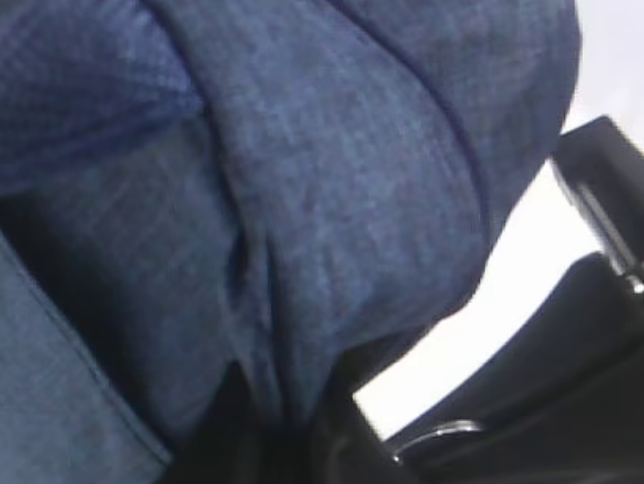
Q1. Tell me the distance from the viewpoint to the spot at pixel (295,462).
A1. 9.8 centimeters

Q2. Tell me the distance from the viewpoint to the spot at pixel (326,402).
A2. 10.1 centimeters

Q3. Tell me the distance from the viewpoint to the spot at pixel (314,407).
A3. 10.0 centimeters

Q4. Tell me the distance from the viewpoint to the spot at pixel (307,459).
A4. 9.1 centimeters

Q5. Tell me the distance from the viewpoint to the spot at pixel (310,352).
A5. 9.9 centimeters

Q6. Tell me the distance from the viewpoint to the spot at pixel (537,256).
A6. 37.2 centimeters

